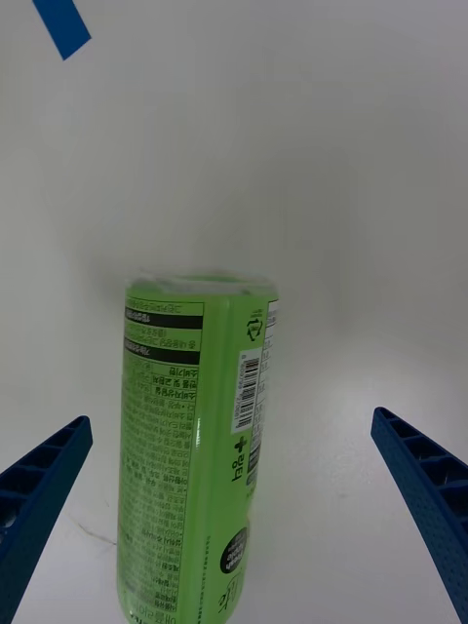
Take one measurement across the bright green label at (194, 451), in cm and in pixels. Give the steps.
Actual size: about 5.8 cm
Edge pixels: (121, 448), (258, 454)
Size in the image = sqrt((258 - 121)^2 + (454 - 448)^2) = 137 px
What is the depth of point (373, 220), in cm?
17.3
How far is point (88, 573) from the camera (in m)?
0.249
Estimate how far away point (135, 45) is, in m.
0.183
